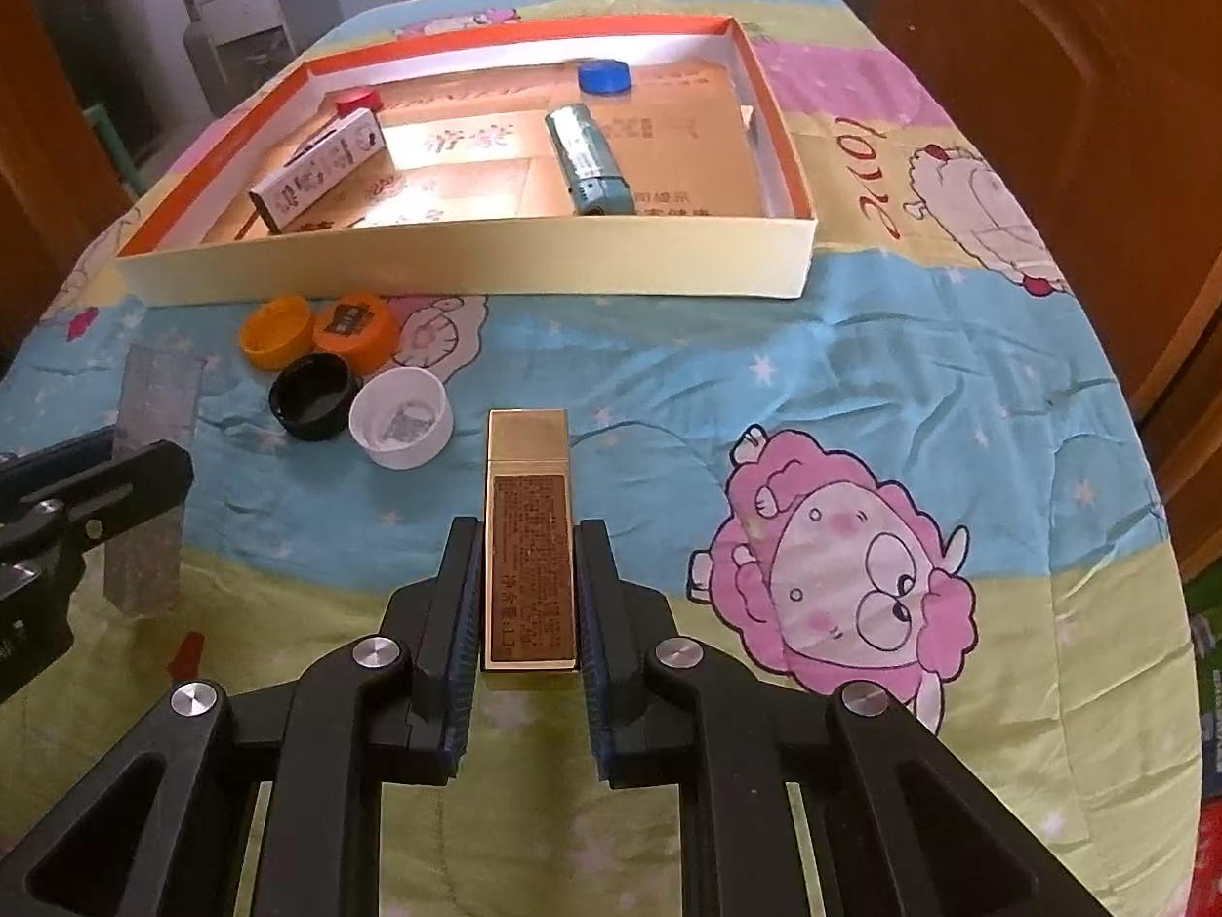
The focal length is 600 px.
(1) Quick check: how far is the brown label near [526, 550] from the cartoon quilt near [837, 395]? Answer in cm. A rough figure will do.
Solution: 11 cm
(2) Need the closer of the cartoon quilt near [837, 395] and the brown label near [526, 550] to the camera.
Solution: the brown label
